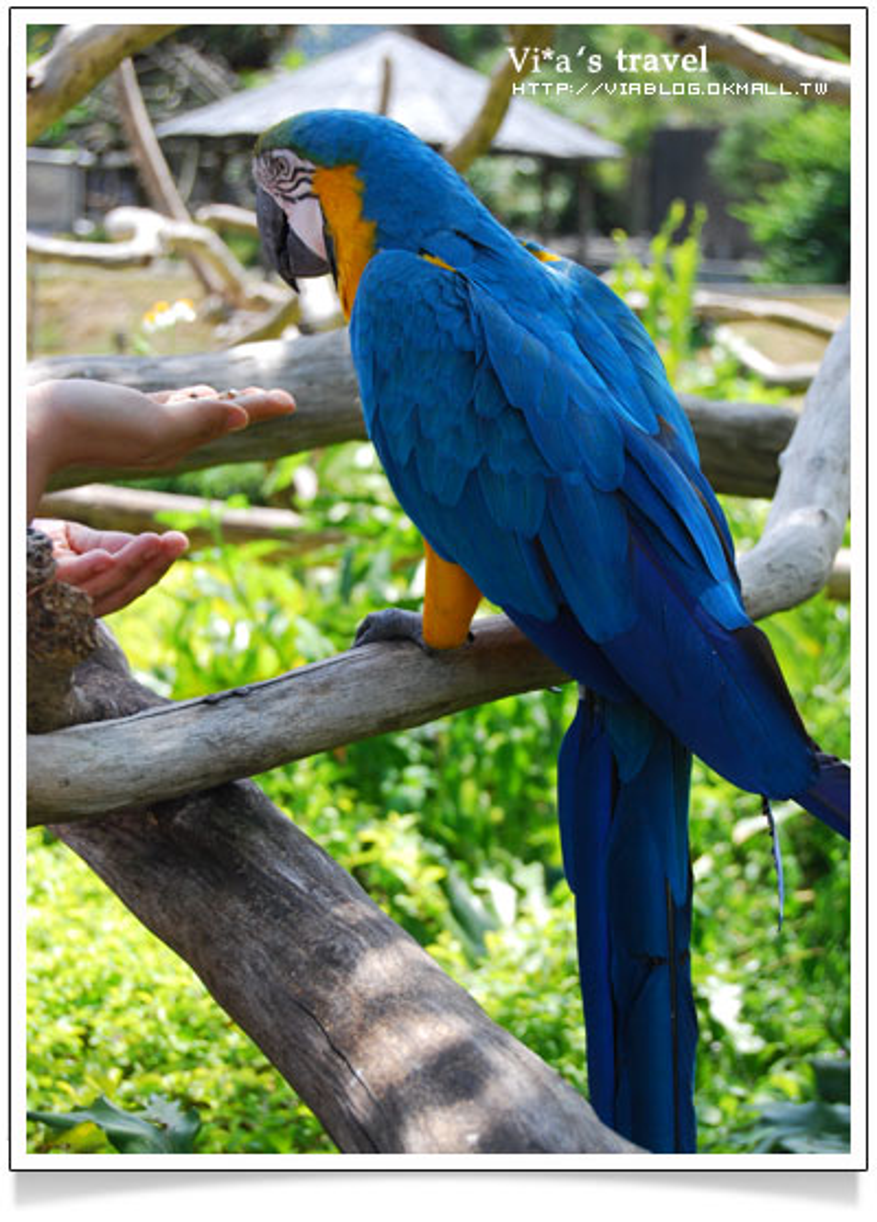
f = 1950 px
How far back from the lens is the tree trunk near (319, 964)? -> 1.27 m
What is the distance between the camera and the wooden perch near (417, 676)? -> 1.42 m
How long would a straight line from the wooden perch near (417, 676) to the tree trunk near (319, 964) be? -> 0.25 m
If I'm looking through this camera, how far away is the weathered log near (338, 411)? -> 1.88 m
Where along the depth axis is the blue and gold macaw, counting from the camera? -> 1.31 m
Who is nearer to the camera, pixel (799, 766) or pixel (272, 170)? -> pixel (799, 766)
